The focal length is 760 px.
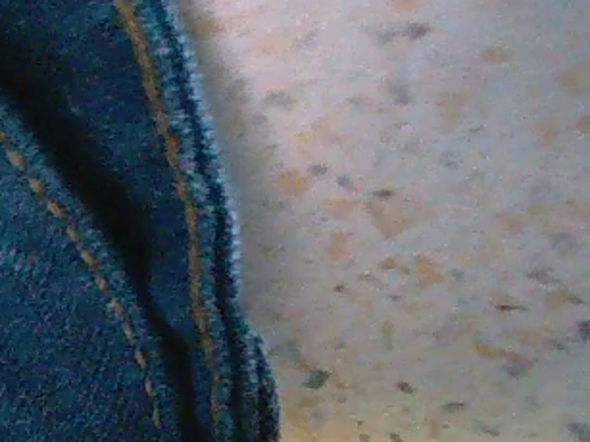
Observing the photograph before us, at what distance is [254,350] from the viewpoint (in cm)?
8.2

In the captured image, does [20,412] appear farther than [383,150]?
Yes

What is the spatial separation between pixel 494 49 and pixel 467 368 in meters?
0.030

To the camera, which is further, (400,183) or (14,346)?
(14,346)

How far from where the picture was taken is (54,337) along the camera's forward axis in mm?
89

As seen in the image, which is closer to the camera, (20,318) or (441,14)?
(441,14)

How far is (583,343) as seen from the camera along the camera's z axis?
6.9 cm

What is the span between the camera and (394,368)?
7.8 centimetres

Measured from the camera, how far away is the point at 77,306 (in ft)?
0.283

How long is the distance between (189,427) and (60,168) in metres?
0.032

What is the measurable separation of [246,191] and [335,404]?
2.6 centimetres

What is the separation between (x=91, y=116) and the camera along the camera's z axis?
7.7cm

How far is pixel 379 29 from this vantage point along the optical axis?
0.064 m

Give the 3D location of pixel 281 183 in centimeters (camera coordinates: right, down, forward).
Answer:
(-0.1, -0.4, 7.4)

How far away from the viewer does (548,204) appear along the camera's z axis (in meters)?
0.065

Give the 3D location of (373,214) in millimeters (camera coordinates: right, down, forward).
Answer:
(7, -1, 71)

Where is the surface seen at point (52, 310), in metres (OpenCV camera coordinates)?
(-0.029, 0.011, 0.088)

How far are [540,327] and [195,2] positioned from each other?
4.3 cm

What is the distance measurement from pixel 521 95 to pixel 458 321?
2.2cm

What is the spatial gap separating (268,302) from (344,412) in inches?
0.58

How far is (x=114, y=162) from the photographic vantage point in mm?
78
